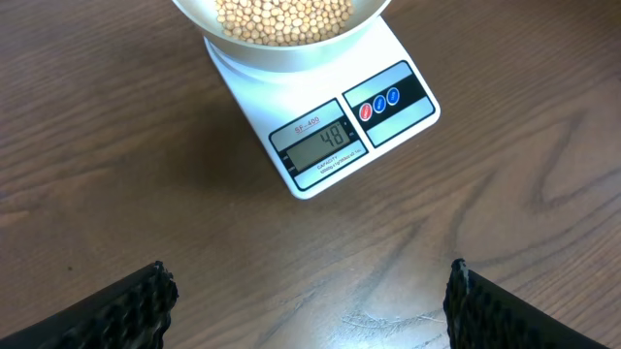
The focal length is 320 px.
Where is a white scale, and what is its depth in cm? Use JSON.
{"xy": [333, 112], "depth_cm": 27.1}
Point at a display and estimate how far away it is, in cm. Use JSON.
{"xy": [331, 139], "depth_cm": 26.9}
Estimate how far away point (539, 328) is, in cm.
6.6
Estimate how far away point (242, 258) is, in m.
0.264
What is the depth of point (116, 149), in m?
0.276
